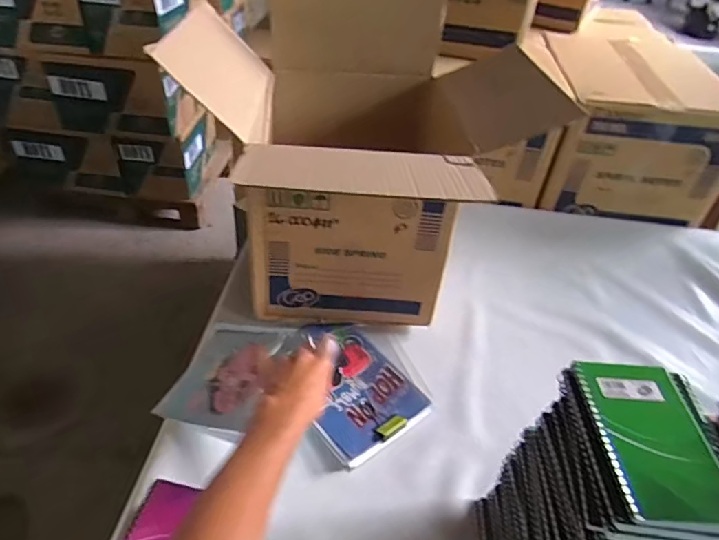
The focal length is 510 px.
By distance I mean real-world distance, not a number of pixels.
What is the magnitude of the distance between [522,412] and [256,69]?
660 mm

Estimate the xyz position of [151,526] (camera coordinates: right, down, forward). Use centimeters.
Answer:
(-21.2, 26.0, 50.7)

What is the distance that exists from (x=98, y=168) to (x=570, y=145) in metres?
1.982

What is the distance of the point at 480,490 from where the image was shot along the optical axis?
640mm

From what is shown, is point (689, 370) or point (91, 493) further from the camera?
point (91, 493)

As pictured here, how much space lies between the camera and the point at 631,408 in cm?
41.2

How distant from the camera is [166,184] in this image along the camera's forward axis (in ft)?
7.440

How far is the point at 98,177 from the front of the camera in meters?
2.247

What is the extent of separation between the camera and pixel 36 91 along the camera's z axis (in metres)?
2.021

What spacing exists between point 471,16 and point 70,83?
1641 millimetres

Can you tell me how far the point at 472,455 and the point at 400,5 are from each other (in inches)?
27.45

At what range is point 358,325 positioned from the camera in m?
0.821

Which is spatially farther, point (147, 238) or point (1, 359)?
point (147, 238)

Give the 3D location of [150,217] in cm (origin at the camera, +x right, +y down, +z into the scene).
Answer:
(-98.7, -24.8, 236.0)

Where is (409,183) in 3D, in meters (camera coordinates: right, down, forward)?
(0.051, -0.090, 0.534)

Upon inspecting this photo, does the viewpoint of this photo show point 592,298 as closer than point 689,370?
No

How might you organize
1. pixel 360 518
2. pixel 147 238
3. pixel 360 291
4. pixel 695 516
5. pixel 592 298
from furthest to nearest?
1. pixel 147 238
2. pixel 592 298
3. pixel 360 291
4. pixel 360 518
5. pixel 695 516

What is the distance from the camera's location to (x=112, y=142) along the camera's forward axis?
2.131 metres

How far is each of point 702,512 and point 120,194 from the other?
93.94 inches

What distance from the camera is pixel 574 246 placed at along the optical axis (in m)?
1.052

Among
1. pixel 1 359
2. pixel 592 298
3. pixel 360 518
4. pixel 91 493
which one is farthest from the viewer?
pixel 1 359

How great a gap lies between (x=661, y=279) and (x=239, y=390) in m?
0.852

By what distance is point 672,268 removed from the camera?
3.491 ft
